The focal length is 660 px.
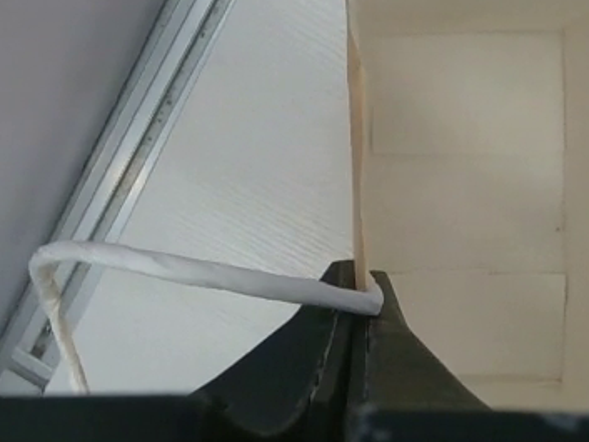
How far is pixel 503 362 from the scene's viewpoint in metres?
0.361

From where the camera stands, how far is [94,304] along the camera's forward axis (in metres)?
0.435

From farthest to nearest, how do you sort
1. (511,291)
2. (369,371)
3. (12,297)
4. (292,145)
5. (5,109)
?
1. (12,297)
2. (292,145)
3. (511,291)
4. (5,109)
5. (369,371)

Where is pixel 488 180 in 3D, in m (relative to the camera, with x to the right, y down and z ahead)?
(0.107, -0.022, 0.352)

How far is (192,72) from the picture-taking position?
395 millimetres

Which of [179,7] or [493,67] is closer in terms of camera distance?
[493,67]

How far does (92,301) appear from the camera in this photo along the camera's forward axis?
0.436 m

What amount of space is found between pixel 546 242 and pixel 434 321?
76mm

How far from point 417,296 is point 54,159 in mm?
225

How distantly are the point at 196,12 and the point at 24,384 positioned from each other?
27.4 centimetres

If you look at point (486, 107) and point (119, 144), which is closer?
point (486, 107)

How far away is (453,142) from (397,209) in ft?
0.157

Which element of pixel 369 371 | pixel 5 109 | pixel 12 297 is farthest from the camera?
pixel 12 297

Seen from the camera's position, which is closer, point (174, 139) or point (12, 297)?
point (174, 139)

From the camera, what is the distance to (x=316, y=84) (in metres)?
0.379

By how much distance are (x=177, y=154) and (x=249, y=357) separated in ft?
1.051

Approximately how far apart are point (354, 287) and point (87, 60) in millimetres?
288

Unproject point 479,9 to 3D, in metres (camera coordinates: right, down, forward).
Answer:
(0.095, -0.109, 0.325)

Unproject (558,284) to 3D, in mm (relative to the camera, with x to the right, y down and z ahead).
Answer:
(147, 36, 351)

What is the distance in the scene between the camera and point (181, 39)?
0.396 metres

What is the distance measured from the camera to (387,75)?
357 millimetres

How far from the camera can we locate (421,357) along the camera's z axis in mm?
90

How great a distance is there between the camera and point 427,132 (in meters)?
0.356
